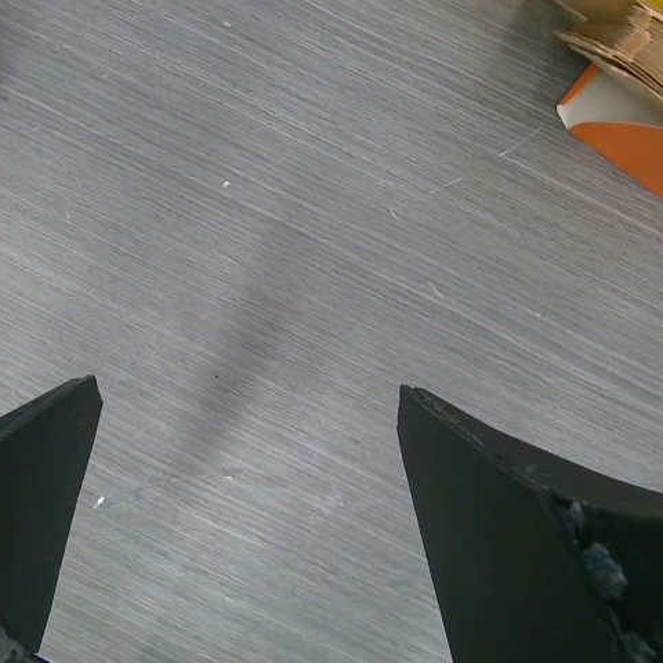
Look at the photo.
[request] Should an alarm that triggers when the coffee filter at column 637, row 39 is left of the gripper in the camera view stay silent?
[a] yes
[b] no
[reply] a
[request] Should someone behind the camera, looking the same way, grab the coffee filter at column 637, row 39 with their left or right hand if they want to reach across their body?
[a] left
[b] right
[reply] a
